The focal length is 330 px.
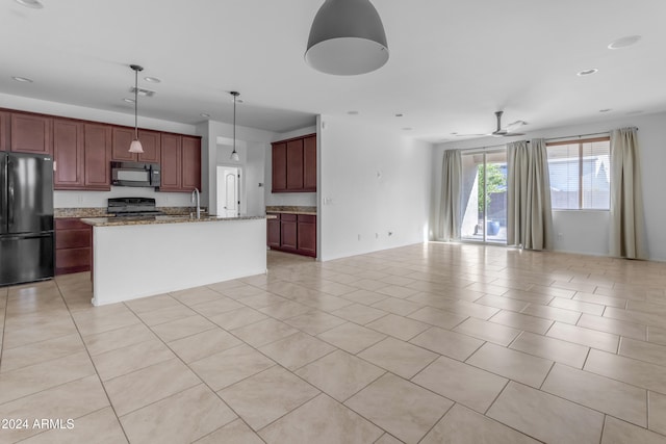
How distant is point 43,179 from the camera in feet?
14.7

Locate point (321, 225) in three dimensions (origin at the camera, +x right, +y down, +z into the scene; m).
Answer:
(-0.22, 0.06, 6.11)

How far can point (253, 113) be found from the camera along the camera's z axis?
19.7ft

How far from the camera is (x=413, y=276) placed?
16.2 feet

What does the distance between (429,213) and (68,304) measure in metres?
8.01

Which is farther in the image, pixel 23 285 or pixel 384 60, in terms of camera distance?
pixel 23 285

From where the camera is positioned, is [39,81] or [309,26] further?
[39,81]

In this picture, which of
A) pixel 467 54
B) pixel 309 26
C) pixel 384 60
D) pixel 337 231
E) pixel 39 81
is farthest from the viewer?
pixel 337 231

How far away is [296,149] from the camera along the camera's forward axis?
6.86m

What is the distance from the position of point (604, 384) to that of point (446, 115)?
5.07 metres

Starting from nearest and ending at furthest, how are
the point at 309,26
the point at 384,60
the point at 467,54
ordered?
the point at 384,60 → the point at 309,26 → the point at 467,54

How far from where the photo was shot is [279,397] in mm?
1892

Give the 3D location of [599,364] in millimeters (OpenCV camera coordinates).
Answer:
(1857, 992, 2270)

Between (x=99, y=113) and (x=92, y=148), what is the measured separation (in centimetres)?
76

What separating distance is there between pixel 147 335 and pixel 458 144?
8355 millimetres

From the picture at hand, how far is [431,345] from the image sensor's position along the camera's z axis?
256 cm

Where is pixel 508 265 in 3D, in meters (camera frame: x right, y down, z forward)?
(3.08, 0.77, 5.72)

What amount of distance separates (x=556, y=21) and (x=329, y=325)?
3.34 metres

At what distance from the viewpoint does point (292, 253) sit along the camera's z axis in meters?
6.96

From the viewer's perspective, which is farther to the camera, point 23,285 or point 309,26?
point 23,285

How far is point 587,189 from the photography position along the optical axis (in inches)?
269

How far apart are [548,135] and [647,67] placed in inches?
137

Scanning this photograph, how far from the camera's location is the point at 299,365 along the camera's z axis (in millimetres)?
2264
